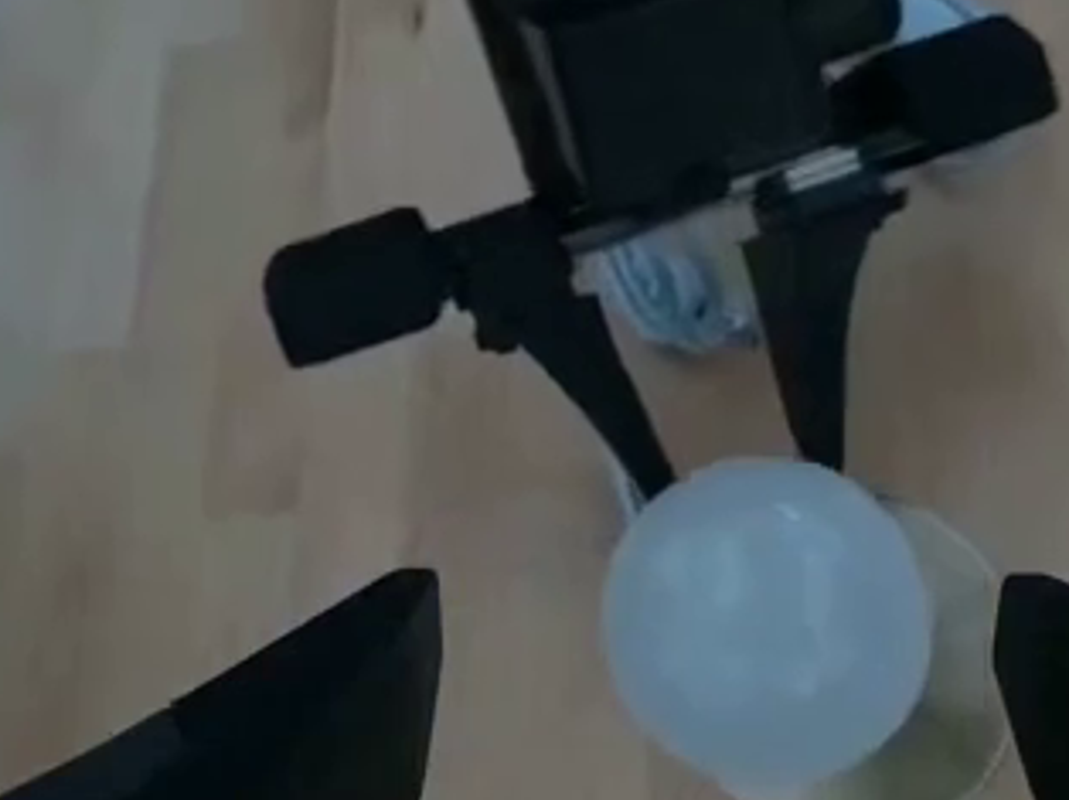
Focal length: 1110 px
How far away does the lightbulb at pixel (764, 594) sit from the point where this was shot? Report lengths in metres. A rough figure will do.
0.19m
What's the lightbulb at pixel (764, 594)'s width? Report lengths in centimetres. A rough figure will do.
6cm
